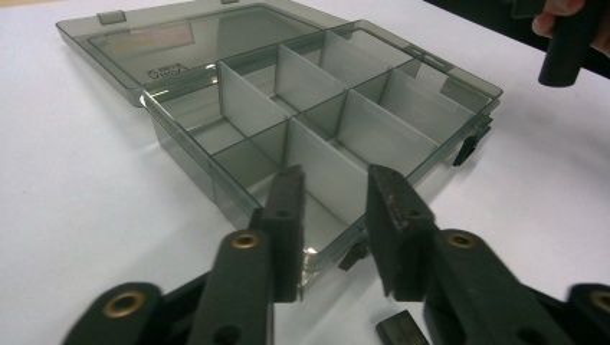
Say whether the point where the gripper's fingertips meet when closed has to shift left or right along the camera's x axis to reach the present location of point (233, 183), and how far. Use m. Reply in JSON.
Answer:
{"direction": "left", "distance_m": 0.038}

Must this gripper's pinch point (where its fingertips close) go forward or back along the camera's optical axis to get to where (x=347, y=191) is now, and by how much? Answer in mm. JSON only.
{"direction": "forward", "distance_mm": 43}

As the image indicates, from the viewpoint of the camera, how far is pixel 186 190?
0.17 meters

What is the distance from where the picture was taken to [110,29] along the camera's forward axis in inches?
10.38

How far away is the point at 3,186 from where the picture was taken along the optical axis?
155 mm

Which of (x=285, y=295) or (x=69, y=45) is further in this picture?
(x=69, y=45)

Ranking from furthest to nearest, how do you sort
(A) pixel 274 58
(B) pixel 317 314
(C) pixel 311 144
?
(A) pixel 274 58 > (C) pixel 311 144 > (B) pixel 317 314

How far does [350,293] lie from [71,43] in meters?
0.26

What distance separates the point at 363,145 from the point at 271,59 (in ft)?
0.29

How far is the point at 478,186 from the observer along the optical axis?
210 millimetres

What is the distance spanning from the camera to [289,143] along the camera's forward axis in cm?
17.0

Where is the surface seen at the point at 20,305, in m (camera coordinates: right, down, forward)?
(-0.112, 0.052, 0.123)

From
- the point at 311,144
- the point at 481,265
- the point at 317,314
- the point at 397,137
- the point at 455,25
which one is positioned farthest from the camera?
the point at 455,25

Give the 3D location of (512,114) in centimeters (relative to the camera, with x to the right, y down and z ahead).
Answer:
(18.9, -5.3, 28.2)

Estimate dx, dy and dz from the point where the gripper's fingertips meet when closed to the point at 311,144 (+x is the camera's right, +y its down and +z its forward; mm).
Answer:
(-6, -22, 46)

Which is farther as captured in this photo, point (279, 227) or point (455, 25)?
point (455, 25)

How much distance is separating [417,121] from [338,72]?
75 millimetres

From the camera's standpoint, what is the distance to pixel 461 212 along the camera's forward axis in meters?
0.19

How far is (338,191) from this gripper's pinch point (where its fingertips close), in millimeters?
48

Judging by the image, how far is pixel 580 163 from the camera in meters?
0.25

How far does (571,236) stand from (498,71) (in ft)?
0.71

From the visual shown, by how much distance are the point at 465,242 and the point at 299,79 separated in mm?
170

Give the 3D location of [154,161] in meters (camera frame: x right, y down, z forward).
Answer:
(-0.088, -0.006, 0.181)

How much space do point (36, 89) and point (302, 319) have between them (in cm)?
22.5

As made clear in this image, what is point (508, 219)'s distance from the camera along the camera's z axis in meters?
0.19

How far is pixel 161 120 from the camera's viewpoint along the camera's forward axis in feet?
0.50

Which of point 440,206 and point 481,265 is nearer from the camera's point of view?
point 481,265
